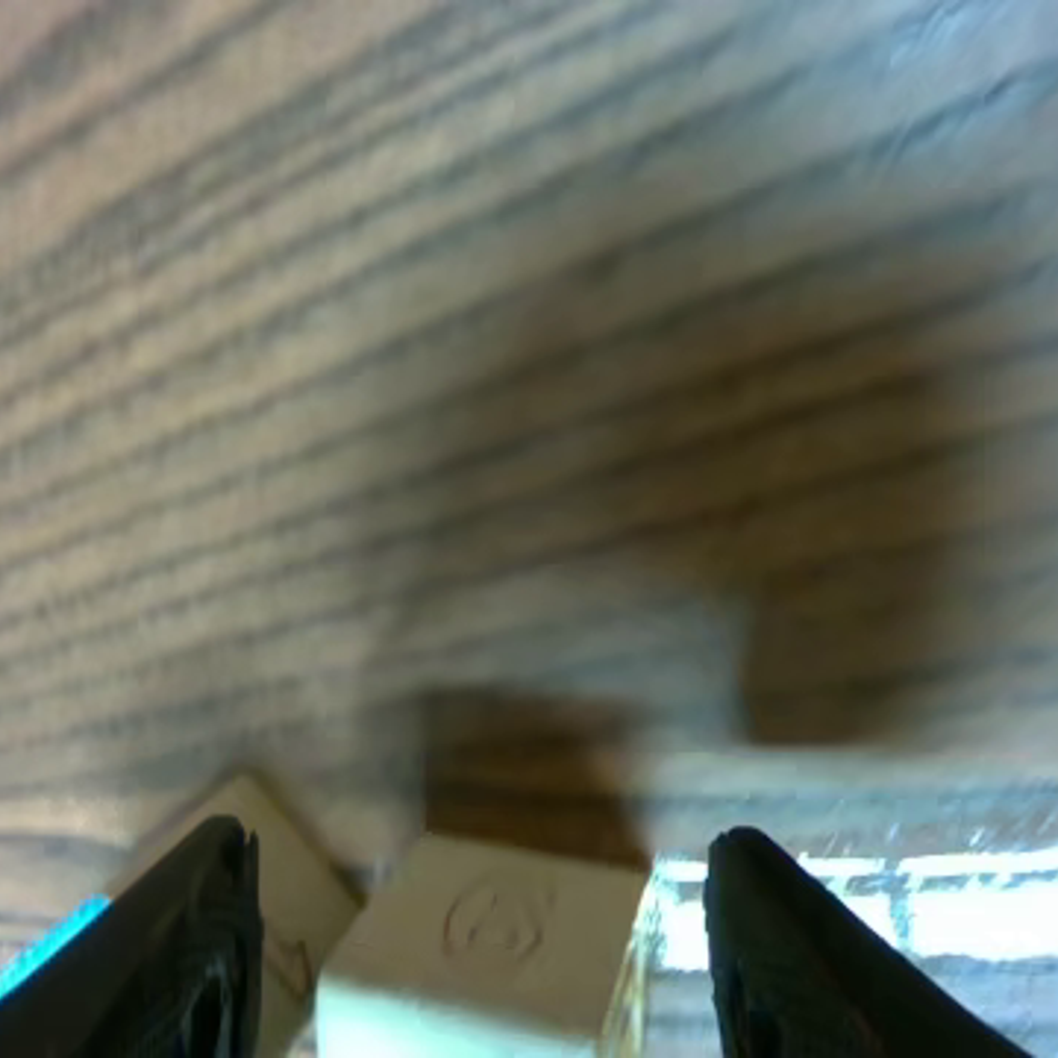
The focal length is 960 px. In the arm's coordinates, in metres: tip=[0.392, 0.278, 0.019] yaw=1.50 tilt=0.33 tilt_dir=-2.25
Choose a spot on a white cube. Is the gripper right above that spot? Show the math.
White cube: pixel (492, 953)
Where the gripper would land: (562, 754)
Offset right in the picture: about -0.002 m
Offset up in the picture: about -0.014 m
Picture right, in the arm's axes = (cos(yaw), sin(yaw)) = (cos(1.50), sin(1.50)) = (0.071, 0.997)
Picture up, in the arm's axes = (-sin(yaw), cos(yaw)) = (-0.997, 0.071)
Move = offset right * picture right + offset up * picture up = -0.002 * (0.071, 0.997) + (-0.014) * (-0.997, 0.071) = (0.014, -0.003) m
New position = tip + move = (0.392, 0.278) + (0.014, -0.003) = (0.406, 0.275) m
Length of the move = sqrt(0.014^2 + (-0.003)^2) = 0.014 m
Lined up (within 0.02 m)? 0.014 < 0.02, so yes
